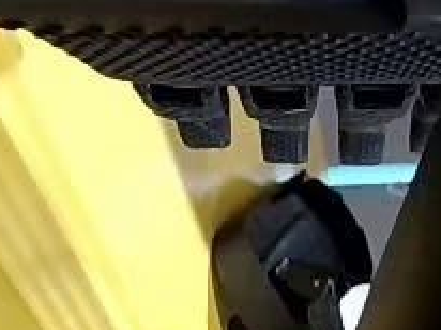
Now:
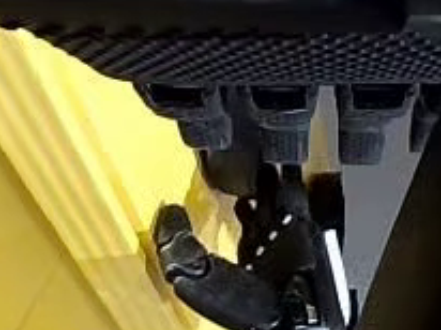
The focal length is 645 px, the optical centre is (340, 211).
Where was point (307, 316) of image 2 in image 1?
out of view
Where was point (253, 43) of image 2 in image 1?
on the gripper
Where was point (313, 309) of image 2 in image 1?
out of view
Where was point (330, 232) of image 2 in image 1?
out of view
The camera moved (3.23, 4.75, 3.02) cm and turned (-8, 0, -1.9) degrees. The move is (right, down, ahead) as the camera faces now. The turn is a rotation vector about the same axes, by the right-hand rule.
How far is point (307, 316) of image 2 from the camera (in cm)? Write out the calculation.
Match in image 1: out of view, so can't triangulate
Depth ≈ 38.0 cm
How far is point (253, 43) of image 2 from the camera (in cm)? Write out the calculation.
Match in image 1: it moves with the camera, so can't triangulate
Depth ≈ 7.2 cm
